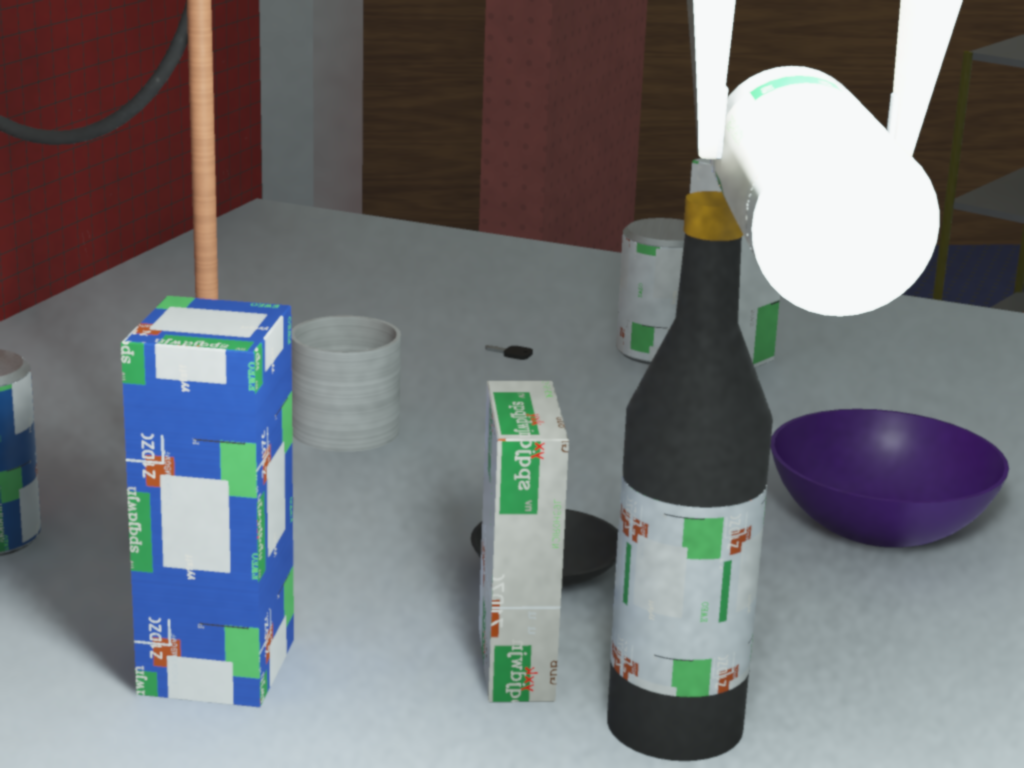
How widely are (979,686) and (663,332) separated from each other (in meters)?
0.532

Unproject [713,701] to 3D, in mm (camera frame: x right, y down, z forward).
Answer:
(107, 169, 970)

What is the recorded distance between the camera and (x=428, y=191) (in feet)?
15.833

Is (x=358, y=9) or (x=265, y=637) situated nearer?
(x=265, y=637)

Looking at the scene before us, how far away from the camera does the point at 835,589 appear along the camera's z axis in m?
1.172

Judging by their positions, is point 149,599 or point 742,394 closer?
point 742,394

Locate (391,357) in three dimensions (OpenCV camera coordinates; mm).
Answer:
(-89, -19, 1344)

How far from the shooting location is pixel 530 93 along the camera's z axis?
3281mm

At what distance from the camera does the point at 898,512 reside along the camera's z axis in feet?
3.861

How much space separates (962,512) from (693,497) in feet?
1.094

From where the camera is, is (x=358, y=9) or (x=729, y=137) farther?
(x=358, y=9)

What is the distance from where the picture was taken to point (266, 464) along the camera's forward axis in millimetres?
983

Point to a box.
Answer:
(522, 540)

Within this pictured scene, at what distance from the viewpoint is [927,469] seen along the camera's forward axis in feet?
4.268

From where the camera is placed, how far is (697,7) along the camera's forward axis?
0.668 meters

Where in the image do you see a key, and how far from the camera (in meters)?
[512,351], 1.551 meters

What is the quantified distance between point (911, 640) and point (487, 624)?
0.269 metres

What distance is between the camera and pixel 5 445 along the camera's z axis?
3.762 feet

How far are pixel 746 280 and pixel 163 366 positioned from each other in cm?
66.8
